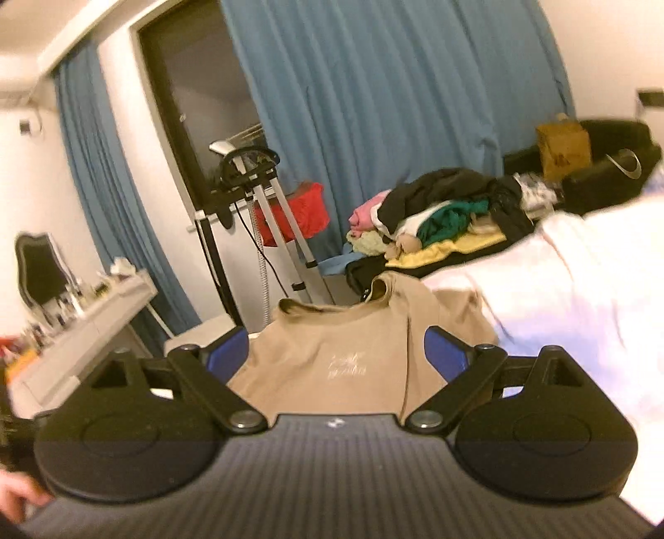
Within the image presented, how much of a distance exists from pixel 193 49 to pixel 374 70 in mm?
1077

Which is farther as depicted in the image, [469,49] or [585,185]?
[469,49]

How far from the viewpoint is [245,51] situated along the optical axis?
3.811 ft

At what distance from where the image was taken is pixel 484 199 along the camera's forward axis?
1068mm

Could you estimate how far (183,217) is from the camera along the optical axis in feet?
5.21

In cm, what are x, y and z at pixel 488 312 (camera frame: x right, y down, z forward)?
(24.6, 8.5, 45.4)

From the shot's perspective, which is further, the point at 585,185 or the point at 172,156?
the point at 172,156

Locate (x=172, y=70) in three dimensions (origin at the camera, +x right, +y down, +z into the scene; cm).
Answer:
(-97.8, -112.8, 137.9)

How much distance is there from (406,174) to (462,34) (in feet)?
2.76

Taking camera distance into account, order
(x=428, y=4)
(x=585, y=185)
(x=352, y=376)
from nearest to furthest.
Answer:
1. (x=352, y=376)
2. (x=585, y=185)
3. (x=428, y=4)

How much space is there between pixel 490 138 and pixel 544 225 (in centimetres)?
98.8

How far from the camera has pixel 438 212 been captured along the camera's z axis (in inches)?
41.91

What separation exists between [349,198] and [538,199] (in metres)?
0.87

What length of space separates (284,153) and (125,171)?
0.96m

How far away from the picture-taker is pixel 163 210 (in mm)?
1566

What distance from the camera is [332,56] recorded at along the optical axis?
1.22 metres

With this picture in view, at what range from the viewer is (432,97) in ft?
4.29

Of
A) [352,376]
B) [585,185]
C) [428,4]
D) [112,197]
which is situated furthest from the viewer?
[112,197]

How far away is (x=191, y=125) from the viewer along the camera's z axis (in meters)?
1.51

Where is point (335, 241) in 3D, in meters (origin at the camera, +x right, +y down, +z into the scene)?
(-0.009, -0.093, 1.525)

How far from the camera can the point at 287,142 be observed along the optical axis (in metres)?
1.38

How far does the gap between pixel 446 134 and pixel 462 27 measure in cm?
65.0

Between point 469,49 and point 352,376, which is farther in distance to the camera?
point 469,49
